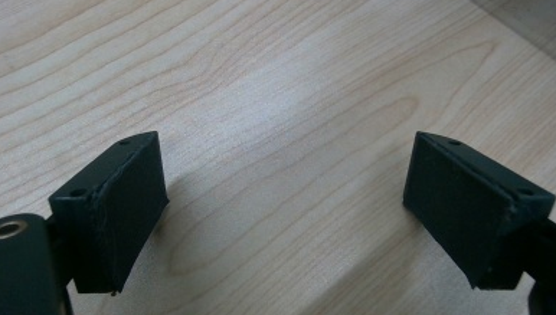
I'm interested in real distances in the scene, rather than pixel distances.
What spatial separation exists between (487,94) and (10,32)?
0.19 metres

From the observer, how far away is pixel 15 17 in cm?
12.7

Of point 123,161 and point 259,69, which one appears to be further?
point 259,69

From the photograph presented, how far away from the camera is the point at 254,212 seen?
10.1 centimetres

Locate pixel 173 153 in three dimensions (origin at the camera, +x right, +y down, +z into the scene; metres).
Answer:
(-0.036, -0.001, 0.107)

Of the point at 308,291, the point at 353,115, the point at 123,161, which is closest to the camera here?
the point at 123,161

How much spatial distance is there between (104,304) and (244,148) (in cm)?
6.3

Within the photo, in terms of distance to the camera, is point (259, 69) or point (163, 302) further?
point (259, 69)

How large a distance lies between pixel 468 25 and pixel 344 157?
0.09 m

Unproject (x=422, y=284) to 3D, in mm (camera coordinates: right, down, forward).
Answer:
(43, 38, 94)

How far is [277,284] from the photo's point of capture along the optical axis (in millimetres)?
92

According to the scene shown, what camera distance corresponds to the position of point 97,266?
0.203ft

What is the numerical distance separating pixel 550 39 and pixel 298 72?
0.11 metres

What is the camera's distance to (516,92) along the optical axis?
0.13 meters

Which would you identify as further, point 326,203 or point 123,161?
point 326,203

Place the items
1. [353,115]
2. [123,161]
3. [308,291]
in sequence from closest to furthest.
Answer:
1. [123,161]
2. [308,291]
3. [353,115]

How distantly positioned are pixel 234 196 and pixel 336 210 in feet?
0.11

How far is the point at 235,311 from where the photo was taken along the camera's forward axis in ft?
0.29

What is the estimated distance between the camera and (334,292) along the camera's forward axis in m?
0.09

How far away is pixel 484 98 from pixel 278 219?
0.309ft

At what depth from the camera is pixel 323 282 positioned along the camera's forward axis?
0.09m

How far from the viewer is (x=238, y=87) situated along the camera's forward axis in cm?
12.0

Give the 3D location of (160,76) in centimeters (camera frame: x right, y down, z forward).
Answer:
(-4.5, -3.1, 12.0)
